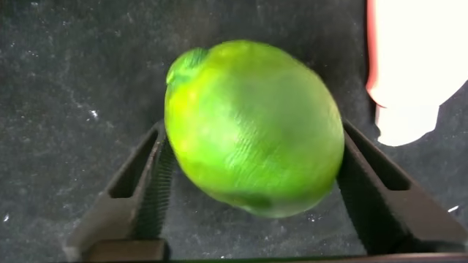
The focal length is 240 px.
Query: Suppose a lens blur is added that grows stronger with distance from the camera. Which of the pink squeeze bottle @ (x=417, y=28) or the green fruit @ (x=254, y=127) would be less blurred?
Result: The green fruit.
Query: With fake shallow focus locked on the nearest part of the scene, which of the pink squeeze bottle @ (x=417, y=28) or the green fruit @ (x=254, y=127) would look crisper?
Result: The green fruit.
Query: If this photo were flipped upside down, would the green fruit @ (x=254, y=127) appear below the pink squeeze bottle @ (x=417, y=28)?
Result: No.
